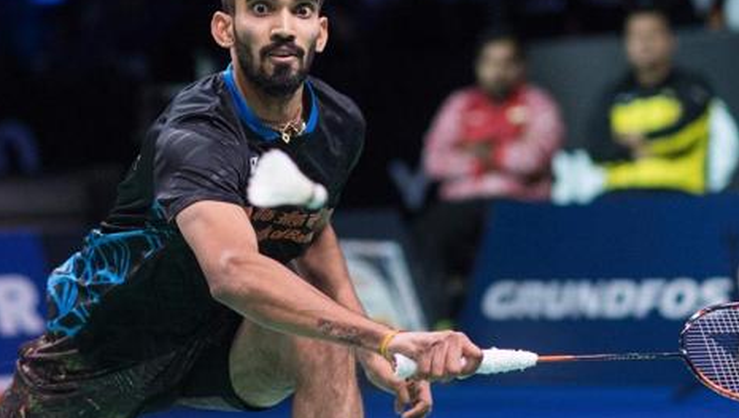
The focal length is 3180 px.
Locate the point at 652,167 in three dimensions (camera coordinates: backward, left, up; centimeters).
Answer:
(-1696, -151, 22)

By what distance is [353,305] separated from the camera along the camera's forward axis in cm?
840

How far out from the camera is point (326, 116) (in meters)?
8.16

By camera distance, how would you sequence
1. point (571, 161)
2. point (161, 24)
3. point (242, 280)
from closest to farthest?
point (242, 280) → point (571, 161) → point (161, 24)

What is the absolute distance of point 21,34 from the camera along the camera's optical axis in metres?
23.6

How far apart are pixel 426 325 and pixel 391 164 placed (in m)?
3.84

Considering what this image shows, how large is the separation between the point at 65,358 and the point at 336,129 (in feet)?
3.02

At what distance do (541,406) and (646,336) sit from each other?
67cm

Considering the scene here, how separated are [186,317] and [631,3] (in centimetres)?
1324

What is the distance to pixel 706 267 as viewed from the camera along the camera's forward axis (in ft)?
52.8

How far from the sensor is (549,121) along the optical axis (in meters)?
17.5

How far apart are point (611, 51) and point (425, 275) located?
2.46 meters

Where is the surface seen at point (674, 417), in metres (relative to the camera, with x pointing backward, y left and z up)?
(-14.87, -1.43, -0.97)

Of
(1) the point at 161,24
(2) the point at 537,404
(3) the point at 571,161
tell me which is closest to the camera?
(2) the point at 537,404

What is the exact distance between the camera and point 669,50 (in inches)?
656

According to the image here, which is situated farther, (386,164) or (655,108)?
(386,164)

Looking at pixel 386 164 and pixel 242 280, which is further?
pixel 386 164

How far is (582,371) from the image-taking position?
56.5 ft

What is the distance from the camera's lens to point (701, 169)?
16.8m

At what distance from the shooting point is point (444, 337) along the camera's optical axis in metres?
6.66

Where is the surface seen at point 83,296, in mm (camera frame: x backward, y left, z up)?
(-8234, 741, -226)

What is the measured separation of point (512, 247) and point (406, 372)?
10766 mm

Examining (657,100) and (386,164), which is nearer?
(657,100)
